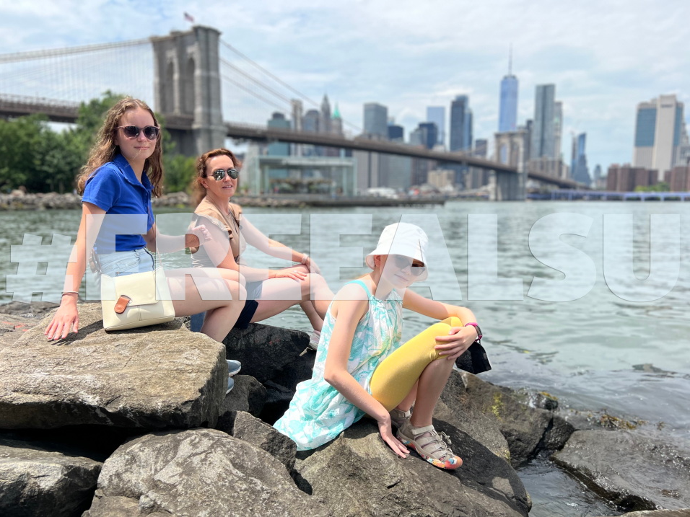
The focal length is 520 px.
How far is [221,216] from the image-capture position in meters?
3.12

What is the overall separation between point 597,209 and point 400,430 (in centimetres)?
5010

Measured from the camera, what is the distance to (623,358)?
18.2 ft

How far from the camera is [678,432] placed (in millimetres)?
3839

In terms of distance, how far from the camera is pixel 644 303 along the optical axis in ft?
26.8

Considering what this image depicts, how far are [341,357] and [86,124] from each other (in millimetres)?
43953

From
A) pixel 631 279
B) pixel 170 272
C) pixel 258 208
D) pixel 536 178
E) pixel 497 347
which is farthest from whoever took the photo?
pixel 536 178

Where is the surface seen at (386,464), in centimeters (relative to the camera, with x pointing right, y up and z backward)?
(17, -83, -209)

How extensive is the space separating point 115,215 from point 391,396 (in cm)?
153

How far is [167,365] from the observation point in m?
2.12

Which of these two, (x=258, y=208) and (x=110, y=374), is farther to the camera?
(x=258, y=208)

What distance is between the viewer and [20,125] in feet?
117

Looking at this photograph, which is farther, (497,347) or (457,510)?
(497,347)

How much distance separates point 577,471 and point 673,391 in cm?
215

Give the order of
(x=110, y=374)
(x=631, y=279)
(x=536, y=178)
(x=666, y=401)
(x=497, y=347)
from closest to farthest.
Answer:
(x=110, y=374), (x=666, y=401), (x=497, y=347), (x=631, y=279), (x=536, y=178)

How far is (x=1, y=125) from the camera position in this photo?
3472 cm

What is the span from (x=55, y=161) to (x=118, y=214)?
130ft

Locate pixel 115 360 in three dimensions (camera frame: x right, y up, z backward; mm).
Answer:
(-946, -420, -2148)

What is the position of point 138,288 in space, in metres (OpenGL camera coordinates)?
(-0.92, -0.13, -2.32)

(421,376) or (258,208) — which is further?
(258,208)

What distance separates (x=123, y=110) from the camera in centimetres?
255

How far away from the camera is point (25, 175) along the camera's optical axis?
36.6m

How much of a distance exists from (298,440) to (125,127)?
1706 mm
